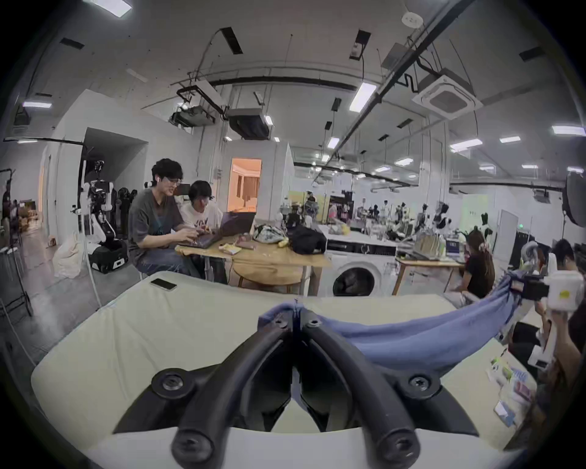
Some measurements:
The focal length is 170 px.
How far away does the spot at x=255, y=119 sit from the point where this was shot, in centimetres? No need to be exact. 415 centimetres
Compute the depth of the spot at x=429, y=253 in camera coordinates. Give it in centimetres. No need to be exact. 119 centimetres
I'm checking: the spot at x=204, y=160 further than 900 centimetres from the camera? no
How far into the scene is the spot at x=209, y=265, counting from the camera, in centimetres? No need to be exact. 126 centimetres
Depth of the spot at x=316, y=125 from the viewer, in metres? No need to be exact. 7.21 metres
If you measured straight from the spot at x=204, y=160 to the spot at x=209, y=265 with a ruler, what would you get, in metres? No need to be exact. 5.14 metres
